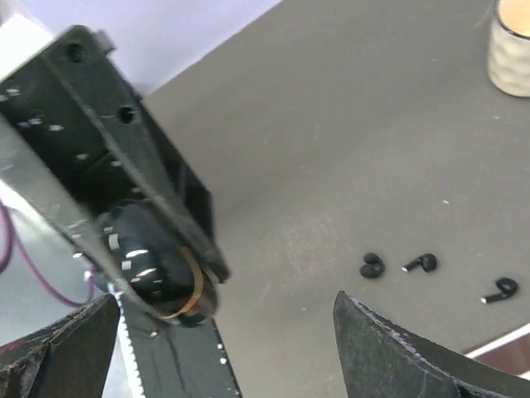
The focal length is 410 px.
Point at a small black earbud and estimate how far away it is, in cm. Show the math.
Pixel: (508, 287)
Opposite edges: (490, 302), (513, 280)
Size in the image = sqrt((513 - 490)^2 + (302 - 280)^2) = 32 px
Actual size: about 2.8 cm
Depth = focal length * actual size / size in the image = 410 * 2.8 / 32 = 35.9 cm
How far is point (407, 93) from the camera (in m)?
0.476
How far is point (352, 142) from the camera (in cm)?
48.6
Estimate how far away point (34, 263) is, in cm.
64.3
